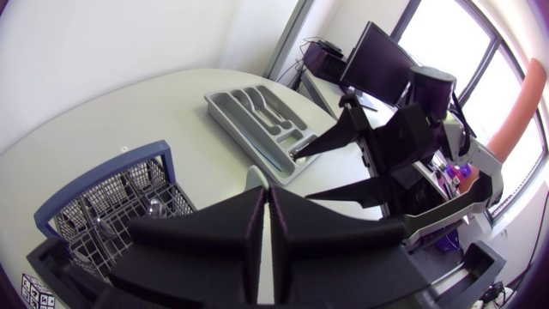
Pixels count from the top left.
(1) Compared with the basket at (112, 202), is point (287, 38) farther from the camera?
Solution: yep
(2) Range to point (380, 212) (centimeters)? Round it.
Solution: 58 cm
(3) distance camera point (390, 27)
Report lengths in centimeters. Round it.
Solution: 149 cm
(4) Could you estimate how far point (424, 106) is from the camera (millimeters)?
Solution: 167 mm
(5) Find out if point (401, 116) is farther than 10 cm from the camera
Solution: yep
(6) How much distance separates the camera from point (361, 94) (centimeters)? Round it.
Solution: 141 cm
